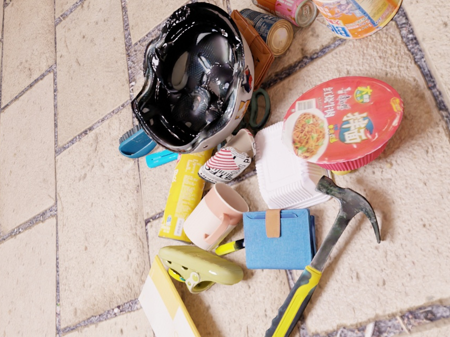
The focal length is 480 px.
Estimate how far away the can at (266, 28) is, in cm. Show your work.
Opposite edges: (244, 8), (282, 54)
Real size: about 12.0 cm
Apparent size = sqrt((282 - 244)^2 + (54 - 8)^2) = 60 px
Depth = focal length * real size / apparent size = 480 * 12.0 / 60 = 96.0 cm
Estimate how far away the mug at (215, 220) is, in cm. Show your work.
Opposite edges: (236, 191), (194, 244)
Real size: about 12.8 cm
Apparent size = sqrt((236 - 194)^2 + (244 - 191)^2) = 68 px
Depth = focal length * real size / apparent size = 480 * 12.8 / 68 = 90.4 cm
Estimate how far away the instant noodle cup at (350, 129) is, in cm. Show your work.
Opposite edges: (284, 118), (402, 118)
Real size: about 19.2 cm
Apparent size = 402 - 284 = 118 px
Depth = focal length * real size / apparent size = 480 * 19.2 / 118 = 78.1 cm
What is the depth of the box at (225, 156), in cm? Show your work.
Opposite edges: (203, 179), (251, 134)
Real size: about 12.7 cm
Apparent size = sqrt((251 - 203)^2 + (179 - 134)^2) = 66 px
Depth = focal length * real size / apparent size = 480 * 12.7 / 66 = 92.4 cm
